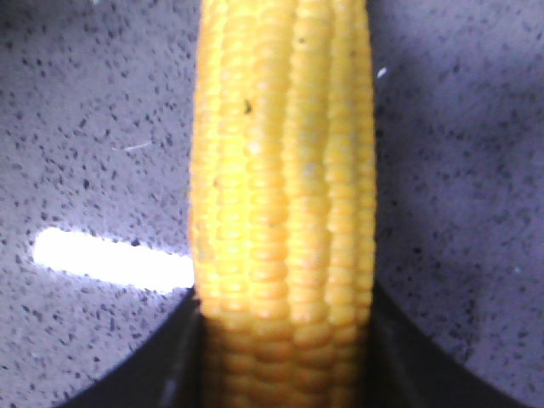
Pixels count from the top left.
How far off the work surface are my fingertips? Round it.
The tips are 2cm up.

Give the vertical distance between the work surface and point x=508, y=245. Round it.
It's 0cm up.

